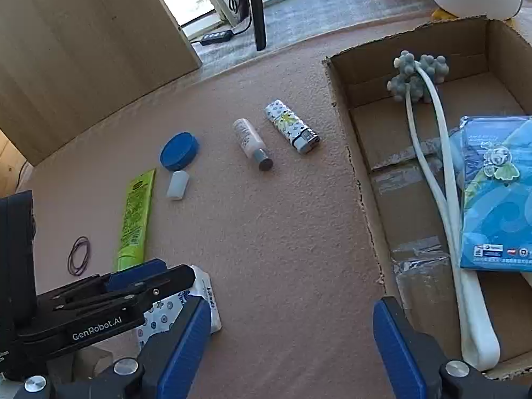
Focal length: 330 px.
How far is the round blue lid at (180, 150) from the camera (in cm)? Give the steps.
True span ≈ 4.9 cm
Opposite edges: (164, 167), (194, 137)
Span in the image = √((194 - 164)² + (167 - 137)²) = 42 px
Depth = focal length · true span / span in the image = 330 · 4.9 / 42 = 38.5 cm
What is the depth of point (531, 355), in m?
0.146
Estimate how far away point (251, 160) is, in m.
0.326
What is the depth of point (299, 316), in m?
0.233
